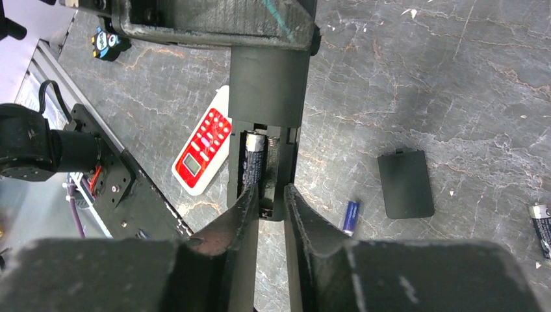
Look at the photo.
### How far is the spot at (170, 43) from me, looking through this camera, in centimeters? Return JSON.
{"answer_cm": 13.8}

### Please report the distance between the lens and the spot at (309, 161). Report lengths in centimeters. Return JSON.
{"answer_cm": 28.7}

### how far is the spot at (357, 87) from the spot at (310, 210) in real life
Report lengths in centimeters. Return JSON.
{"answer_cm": 19.5}

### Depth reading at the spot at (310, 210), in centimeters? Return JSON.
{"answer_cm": 10.5}

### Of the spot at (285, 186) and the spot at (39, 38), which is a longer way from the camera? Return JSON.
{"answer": "spot at (39, 38)"}

